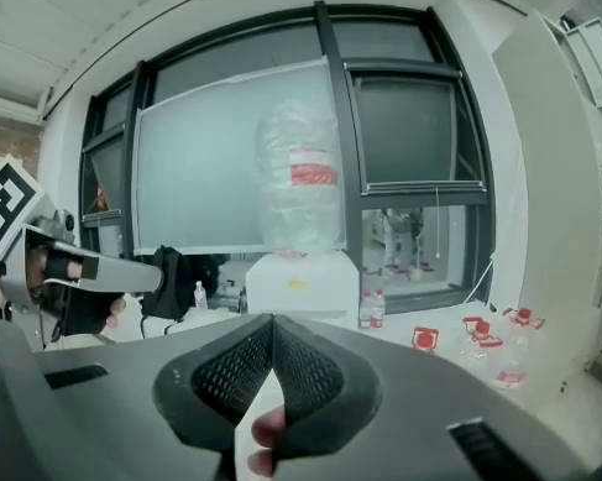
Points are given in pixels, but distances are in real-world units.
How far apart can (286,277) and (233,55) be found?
69.39 inches

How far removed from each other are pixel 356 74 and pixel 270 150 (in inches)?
38.88

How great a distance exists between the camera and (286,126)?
0.459 meters

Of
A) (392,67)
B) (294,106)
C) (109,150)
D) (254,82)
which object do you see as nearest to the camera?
(294,106)

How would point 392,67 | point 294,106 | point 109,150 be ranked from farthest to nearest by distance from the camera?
point 109,150, point 392,67, point 294,106

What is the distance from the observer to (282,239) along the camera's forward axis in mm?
518

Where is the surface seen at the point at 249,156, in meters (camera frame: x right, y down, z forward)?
(-0.326, -0.542, 1.099)

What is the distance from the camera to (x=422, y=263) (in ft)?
4.049

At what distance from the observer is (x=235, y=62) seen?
105.0 cm

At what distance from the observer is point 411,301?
3.735ft

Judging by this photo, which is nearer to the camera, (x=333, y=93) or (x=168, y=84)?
(x=333, y=93)

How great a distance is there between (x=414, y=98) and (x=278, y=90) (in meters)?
0.924

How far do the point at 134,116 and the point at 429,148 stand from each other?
2405 mm

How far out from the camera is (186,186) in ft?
3.825

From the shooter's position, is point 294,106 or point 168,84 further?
point 168,84

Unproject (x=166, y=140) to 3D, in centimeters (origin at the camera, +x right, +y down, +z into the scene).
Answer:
(-106.0, -79.4, 113.2)

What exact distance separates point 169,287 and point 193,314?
24.1 cm

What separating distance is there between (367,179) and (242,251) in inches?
35.22

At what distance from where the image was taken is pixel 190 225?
3.960ft

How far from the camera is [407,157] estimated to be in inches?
41.71

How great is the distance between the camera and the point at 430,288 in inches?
48.89

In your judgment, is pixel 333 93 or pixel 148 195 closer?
pixel 333 93

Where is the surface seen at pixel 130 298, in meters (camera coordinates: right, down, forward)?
(-1.403, 0.532, 1.172)
